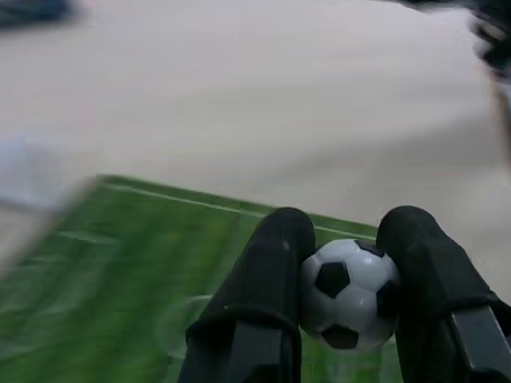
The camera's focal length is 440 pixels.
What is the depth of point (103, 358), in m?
0.203
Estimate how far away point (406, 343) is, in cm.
7.9
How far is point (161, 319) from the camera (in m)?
0.222
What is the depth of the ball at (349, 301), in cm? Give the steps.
Real size ≈ 2.0 cm
Edges: (347, 350), (352, 240)
Size in the image = √((352 − 347)² + (350 − 240)²) = 110 px
Depth = focal length × real size / size in the image = 440 × 2.0 / 110 = 8.0 cm
